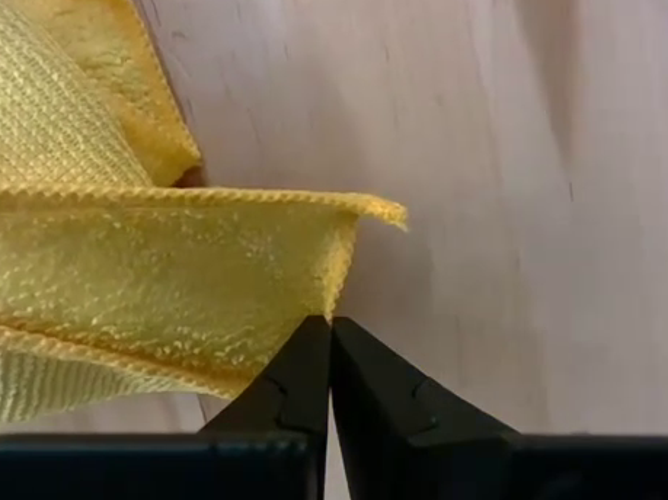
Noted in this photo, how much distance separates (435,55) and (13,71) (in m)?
0.097

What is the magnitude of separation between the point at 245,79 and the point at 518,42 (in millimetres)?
68

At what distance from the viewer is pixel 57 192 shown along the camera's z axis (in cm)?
9.5

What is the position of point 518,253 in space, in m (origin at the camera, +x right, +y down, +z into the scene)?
(0.047, 0.001, 0.125)

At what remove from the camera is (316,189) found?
0.118 meters

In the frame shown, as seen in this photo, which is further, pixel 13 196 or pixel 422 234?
pixel 422 234

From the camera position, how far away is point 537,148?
123 millimetres

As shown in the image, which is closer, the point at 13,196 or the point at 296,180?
the point at 13,196

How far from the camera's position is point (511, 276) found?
0.411ft

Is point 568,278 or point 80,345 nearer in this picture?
point 80,345

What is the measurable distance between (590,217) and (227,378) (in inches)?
3.92

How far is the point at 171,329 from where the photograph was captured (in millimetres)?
103

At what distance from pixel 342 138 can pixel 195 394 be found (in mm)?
75

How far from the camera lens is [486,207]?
123 millimetres

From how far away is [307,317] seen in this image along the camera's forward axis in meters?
0.104

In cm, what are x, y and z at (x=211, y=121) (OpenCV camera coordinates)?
(-3.0, -3.2, 11.4)

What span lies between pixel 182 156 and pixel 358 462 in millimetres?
77

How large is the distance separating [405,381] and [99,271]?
69 millimetres

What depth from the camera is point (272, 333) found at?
0.355 ft

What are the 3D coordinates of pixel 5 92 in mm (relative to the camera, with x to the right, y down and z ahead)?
(-71, -34, 96)

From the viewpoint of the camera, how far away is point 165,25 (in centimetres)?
11.1
